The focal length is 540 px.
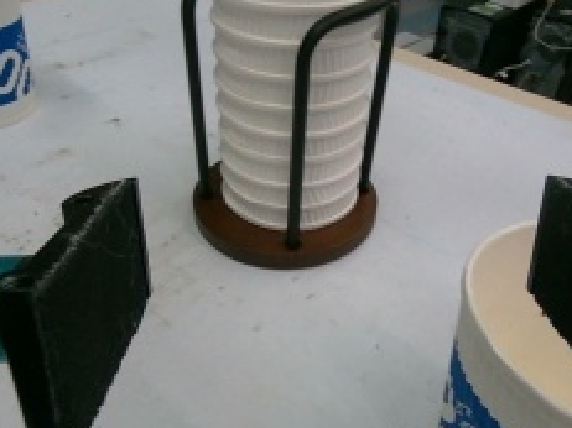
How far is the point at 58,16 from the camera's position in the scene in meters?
0.583

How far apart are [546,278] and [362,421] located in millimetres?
132

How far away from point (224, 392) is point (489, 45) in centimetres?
154.9

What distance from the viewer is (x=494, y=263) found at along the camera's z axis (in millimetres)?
165

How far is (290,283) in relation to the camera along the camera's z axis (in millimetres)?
274

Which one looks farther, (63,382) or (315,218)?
(315,218)

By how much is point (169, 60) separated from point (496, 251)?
1.309 ft

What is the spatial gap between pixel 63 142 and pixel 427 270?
0.261m

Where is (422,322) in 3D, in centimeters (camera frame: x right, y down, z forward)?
(6.5, 5.2, 25.4)

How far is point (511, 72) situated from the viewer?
5.432ft

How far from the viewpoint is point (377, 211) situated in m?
0.322

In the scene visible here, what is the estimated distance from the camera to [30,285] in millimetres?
67

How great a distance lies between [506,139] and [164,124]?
250 mm

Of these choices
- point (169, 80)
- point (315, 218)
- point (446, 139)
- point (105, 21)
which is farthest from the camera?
point (105, 21)

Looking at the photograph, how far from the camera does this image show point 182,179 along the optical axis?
13.59 inches

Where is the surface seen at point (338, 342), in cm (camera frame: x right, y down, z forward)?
(2.4, 5.9, 24.4)

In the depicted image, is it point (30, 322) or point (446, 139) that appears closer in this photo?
point (30, 322)

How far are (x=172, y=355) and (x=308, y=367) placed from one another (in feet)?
0.199

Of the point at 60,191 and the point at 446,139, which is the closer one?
the point at 60,191

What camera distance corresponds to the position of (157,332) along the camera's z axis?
0.248m

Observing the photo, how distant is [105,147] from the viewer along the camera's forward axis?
14.72 inches

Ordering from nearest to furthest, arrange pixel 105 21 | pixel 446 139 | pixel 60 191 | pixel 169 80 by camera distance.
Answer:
pixel 60 191
pixel 446 139
pixel 169 80
pixel 105 21

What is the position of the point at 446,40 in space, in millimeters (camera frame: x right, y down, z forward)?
(475, -510, 1597)
